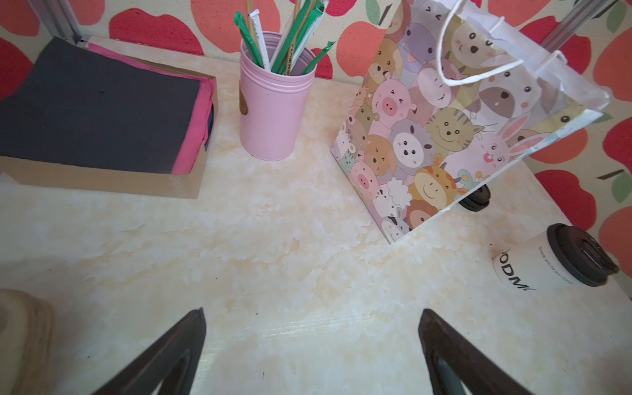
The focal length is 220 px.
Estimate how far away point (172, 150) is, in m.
0.315
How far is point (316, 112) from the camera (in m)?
0.518
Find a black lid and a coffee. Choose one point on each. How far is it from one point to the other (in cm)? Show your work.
Black lid: at (475, 202), depth ≈ 47.6 cm
Coffee: at (563, 258), depth ≈ 32.1 cm
Difference across the image ≈ 7.2 cm
Depth difference = 47.6 − 32.1 = 15.5 cm
Straight-line distance = √(difference across the image² + depth difference²) = √(7.2² + 15.5²) = 17.1 cm
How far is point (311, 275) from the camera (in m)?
0.322
